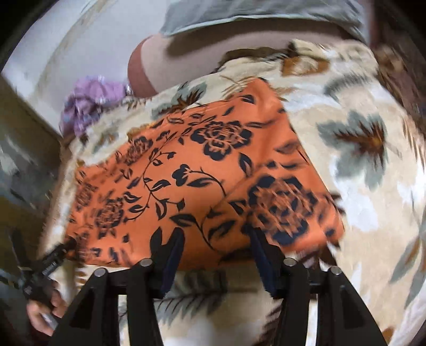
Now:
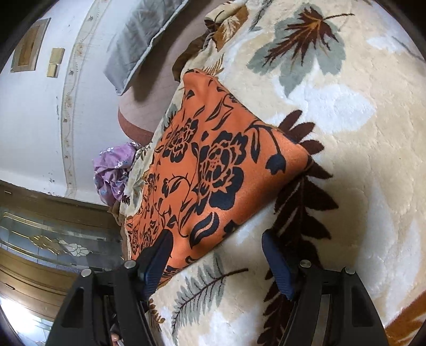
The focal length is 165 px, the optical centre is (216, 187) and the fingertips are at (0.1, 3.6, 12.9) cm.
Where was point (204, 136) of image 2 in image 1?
[270, 164]
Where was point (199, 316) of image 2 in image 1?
[173, 319]
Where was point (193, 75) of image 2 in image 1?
[266, 88]
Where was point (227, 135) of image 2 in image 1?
[297, 183]
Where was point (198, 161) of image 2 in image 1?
[252, 181]
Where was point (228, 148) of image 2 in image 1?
[299, 198]
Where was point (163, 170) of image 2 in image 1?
[184, 152]
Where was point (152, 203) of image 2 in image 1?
[141, 175]
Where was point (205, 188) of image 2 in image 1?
[265, 218]
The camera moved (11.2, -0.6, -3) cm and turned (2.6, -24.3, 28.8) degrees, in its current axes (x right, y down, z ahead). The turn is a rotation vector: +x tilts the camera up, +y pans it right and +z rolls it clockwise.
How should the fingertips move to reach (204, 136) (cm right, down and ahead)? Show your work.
Match in image 1: (270, 164)
Lens distortion: small
Without the rotation = (270, 164) rotated by (-2.6, 24.3, -28.8) degrees = (339, 118)
Disparity in x = 339 - 204 = 135 px
Pixels from centre = 339 - 216 = 123 px
Depth = (focal length * move right - pixels from centre * move ahead) / disparity = (165 * 11.2 - 123 * (-3)) / 135 = (1848 - (-369)) / 135 = 2217 / 135 = 16.4 cm
Right of the camera: about -1.3 cm
Down from the camera: about -5.3 cm
From the fingertips = (right, down, depth) - fingertips = (-1.3, -5.3, 16.4) - (0.1, 3.6, 12.9) = (-1.4, -8.9, 3.5) cm
Would closing now pinch that exact spot? no
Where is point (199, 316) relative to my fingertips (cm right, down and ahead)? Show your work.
Match in image 1: (173, 319)
Lens distortion: too large to triangulate
Depth by eye: about 15.9 cm
Right of the camera: about -2.2 cm
Down from the camera: about 16.3 cm
From the fingertips = (right, down, depth) - fingertips = (-2.2, 16.3, 15.9) - (0.1, 3.6, 12.9) = (-2.3, 12.7, 3.0) cm
Would closing now pinch that exact spot? no
